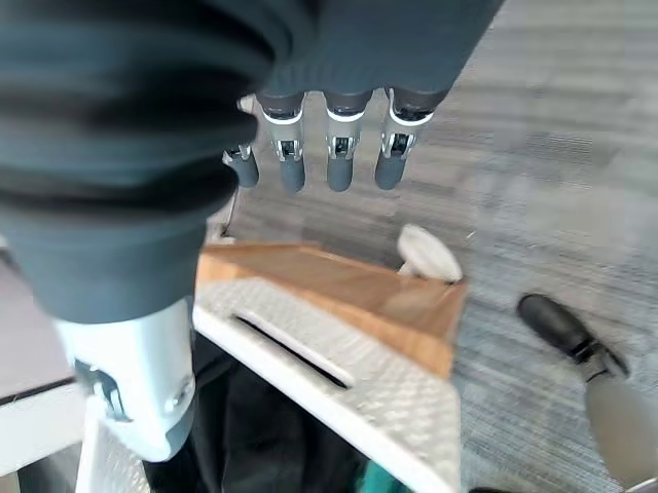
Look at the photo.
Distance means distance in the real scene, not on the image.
The spot at pixel (272, 231) and the spot at pixel (475, 203) sit about 47.7 centimeters from each other.
The estimated depth of the spot at pixel (366, 315) from the camera is 39.0 centimeters.
Looking through the camera, the spot at pixel (272, 231) is about 85.2 centimeters away.
The spot at pixel (568, 189) appears at a camera distance of 53.8 centimeters.
